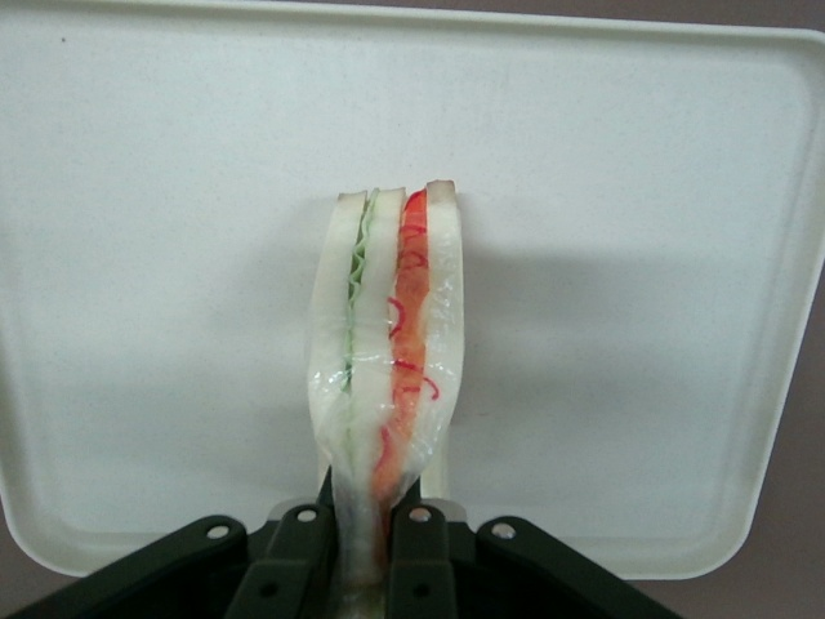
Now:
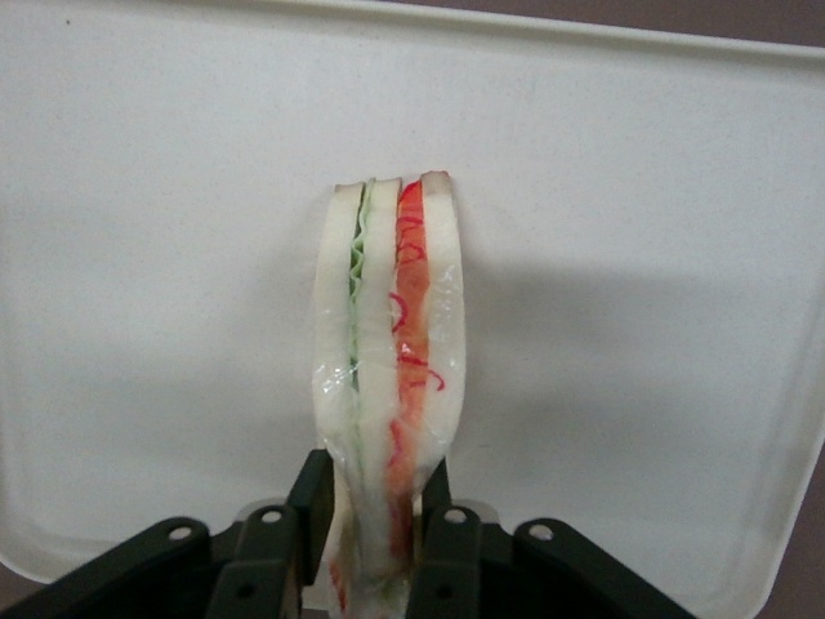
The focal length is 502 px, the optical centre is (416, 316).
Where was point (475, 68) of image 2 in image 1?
[452, 63]
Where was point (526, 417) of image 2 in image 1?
[520, 384]
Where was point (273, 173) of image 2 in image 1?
[270, 172]
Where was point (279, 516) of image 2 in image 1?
on the gripper
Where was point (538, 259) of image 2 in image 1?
[521, 237]
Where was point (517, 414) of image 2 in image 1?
[512, 383]
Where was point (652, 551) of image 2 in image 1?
[643, 500]
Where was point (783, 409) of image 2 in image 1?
[752, 360]
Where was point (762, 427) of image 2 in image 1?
[735, 378]
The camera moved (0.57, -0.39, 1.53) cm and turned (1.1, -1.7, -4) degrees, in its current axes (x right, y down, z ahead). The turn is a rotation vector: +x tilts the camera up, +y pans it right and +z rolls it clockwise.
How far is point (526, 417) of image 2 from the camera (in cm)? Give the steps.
In image 1: (520, 384)
Lens distortion: small
Corrected for the turn = (520, 384) rotated by (-1.1, 1.7, 4) degrees = (531, 402)
Shift in y = 402 - 417 = -15 px
Pixels from centre = 402 - 316 = 86 px
Depth = (focal length * move down - pixels from centre * move ahead) / shift = (502 * (-0.39) - 86 * 1.53) / (-15) = (-195.78 - 131.58) / (-15) = -327.36 / (-15) = 21.8 cm
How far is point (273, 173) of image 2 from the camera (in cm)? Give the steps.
In image 1: (270, 172)
Lens distortion: small
Corrected for the turn = (270, 172) rotated by (-1.1, 1.7, 4) degrees = (297, 174)
Shift in x = 297 - 273 = 24 px
Pixels from centre = 297 - 416 = -119 px
Depth = (focal length * move right - pixels from centre * move ahead) / shift = (502 * 0.57 - (-119) * 1.53) / 24 = (286.14 - (-182.07)) / 24 = 468.21 / 24 = 19.5 cm
